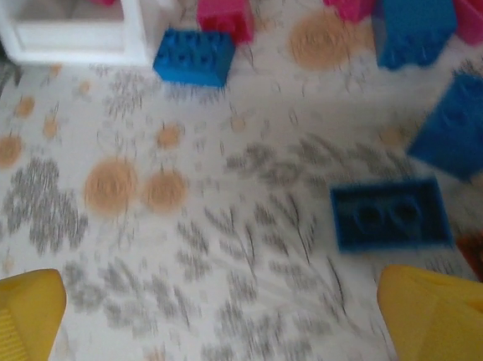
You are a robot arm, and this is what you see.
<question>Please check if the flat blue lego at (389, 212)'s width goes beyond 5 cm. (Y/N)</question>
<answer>N.</answer>
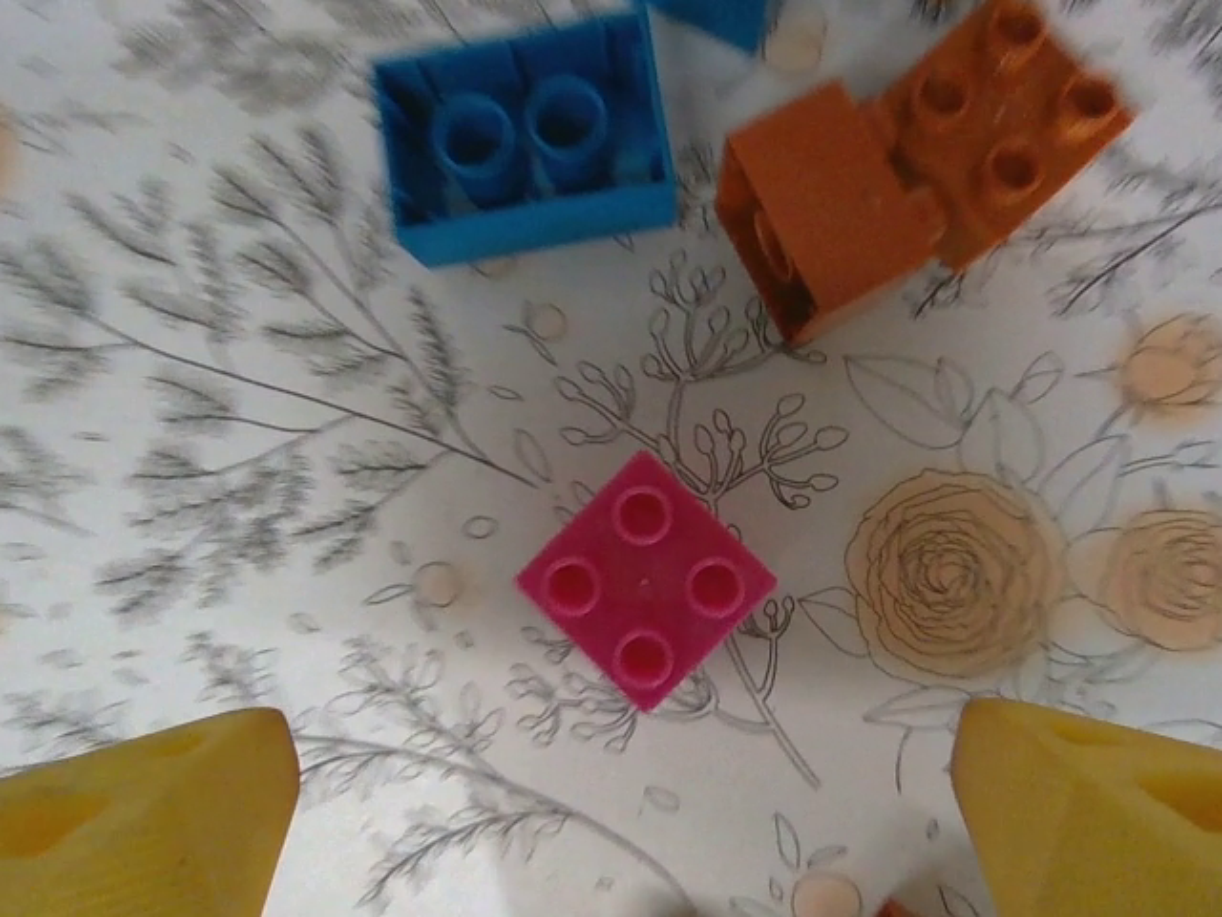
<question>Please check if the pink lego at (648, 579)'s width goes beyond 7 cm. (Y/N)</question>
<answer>N.</answer>
